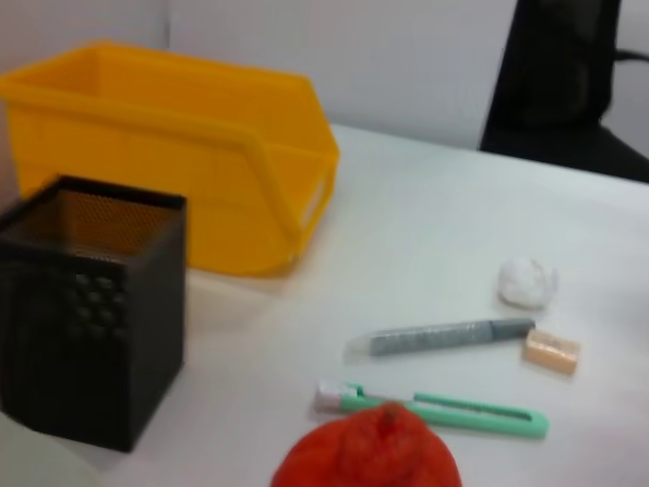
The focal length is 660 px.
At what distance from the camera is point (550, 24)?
65.92 inches

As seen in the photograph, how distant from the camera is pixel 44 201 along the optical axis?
1.076ft

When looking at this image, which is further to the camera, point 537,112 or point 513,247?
point 537,112

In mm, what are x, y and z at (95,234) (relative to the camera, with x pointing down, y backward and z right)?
(-5, -352, -121)

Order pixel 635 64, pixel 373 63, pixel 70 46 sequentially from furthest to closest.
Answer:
pixel 635 64
pixel 373 63
pixel 70 46

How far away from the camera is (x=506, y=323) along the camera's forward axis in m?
0.435

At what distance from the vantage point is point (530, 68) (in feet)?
5.630

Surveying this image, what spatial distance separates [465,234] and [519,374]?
0.598ft

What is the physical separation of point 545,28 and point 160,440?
63.71 inches

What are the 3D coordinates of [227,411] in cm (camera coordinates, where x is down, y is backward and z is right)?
(9.0, -35.5, -5.2)

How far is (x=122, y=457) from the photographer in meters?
0.321

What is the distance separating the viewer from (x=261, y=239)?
1.458 feet

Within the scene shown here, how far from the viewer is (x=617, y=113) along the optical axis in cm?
232.0

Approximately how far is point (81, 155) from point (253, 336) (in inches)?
6.56

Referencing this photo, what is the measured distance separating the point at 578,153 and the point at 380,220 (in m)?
1.199

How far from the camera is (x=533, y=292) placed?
0.466 m

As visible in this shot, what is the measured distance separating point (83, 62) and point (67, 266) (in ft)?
0.947

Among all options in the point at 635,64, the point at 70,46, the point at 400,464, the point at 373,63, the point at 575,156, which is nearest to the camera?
the point at 400,464

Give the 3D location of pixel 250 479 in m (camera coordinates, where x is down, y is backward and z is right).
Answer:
(0.113, -0.317, -0.035)

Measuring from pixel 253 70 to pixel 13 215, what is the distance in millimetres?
257

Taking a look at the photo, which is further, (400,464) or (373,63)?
(373,63)

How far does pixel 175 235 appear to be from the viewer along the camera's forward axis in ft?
1.053

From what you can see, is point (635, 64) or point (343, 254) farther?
point (635, 64)
